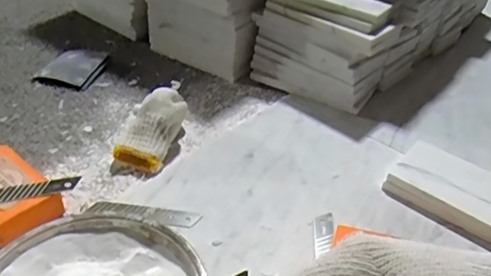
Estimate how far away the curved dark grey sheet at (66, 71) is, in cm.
63.2
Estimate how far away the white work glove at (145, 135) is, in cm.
50.1
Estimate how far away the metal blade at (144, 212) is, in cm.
43.2
